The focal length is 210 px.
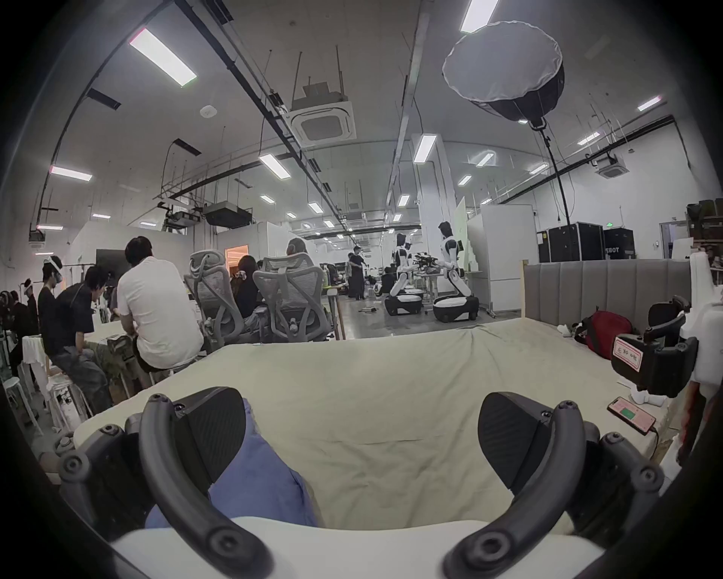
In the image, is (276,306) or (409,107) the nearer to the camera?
(276,306)

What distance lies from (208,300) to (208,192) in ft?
22.76

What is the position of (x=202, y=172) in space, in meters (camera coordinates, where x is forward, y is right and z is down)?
(4.965, -5.122, -3.788)

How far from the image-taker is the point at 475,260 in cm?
351.7

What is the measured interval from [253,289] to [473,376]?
1753 mm

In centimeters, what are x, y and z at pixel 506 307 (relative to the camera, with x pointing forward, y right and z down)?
(294.2, 232.7, 27.2)

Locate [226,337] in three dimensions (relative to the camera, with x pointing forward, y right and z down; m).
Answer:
(1.433, -1.054, 0.366)

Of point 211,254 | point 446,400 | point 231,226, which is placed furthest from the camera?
point 231,226

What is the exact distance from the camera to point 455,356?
0.80 meters

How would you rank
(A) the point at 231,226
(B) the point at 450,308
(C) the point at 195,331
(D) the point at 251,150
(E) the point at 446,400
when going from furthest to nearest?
(A) the point at 231,226 → (D) the point at 251,150 → (B) the point at 450,308 → (C) the point at 195,331 → (E) the point at 446,400

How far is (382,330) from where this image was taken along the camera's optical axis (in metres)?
3.13

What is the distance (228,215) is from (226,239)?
1179mm

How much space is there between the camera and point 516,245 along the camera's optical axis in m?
2.79

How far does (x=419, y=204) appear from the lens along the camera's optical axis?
598.3 centimetres

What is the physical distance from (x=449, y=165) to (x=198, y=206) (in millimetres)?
8568

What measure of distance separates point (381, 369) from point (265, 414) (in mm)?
450

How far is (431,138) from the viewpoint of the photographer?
3.35 m

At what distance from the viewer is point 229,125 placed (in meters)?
3.66

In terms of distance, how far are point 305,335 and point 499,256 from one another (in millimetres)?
3030

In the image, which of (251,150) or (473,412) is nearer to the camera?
(473,412)

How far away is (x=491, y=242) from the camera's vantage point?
9.492 ft

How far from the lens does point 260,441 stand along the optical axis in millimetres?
371
